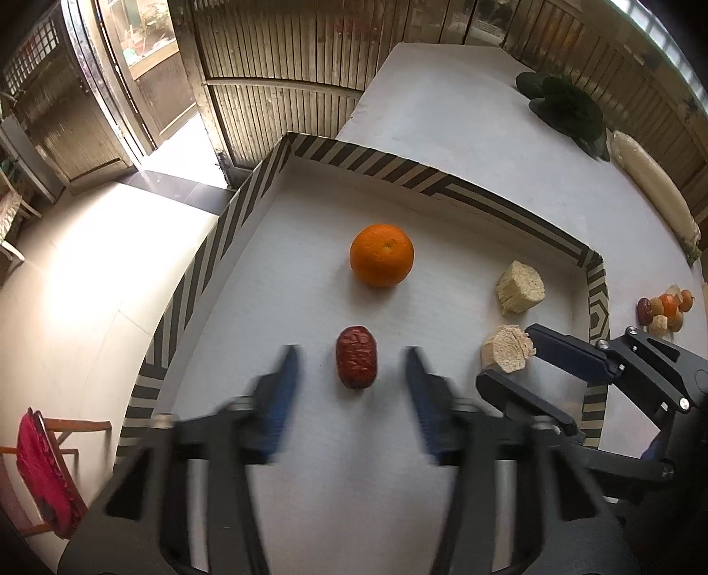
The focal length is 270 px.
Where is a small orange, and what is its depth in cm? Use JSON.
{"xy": [382, 250], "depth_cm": 12.5}
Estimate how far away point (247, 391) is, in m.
0.12
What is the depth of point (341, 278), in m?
0.14
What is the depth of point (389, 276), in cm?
13.0
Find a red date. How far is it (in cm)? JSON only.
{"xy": [355, 350], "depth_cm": 11.7}
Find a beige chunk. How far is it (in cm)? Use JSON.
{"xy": [520, 286], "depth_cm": 12.9}
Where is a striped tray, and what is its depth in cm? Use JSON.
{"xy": [404, 172], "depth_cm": 14.3}
